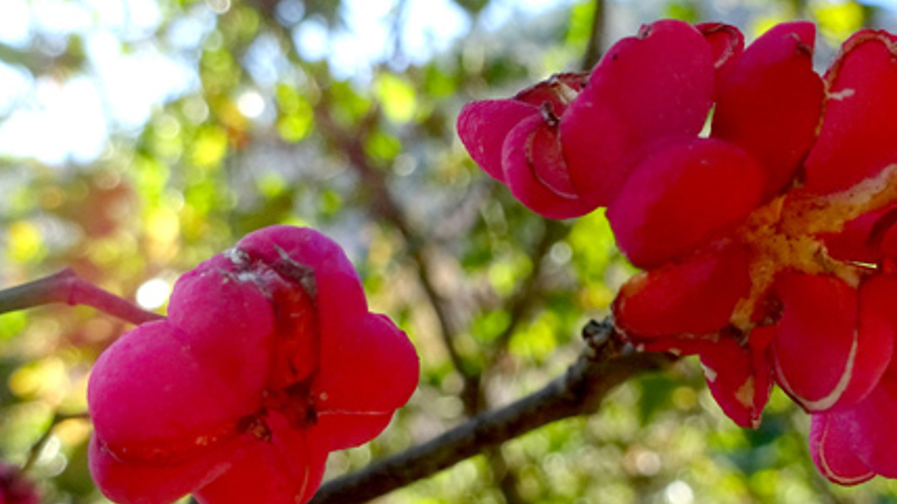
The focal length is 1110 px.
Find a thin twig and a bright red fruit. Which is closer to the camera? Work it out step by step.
Thin twig: at (404, 228), depth ≈ 11.1 cm
Bright red fruit: at (799, 231), depth ≈ 4.6 cm
Compare the depths: 4.6 < 11.1
Closer: bright red fruit
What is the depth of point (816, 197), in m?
0.046
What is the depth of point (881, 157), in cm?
4.5
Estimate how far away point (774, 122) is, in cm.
4.3
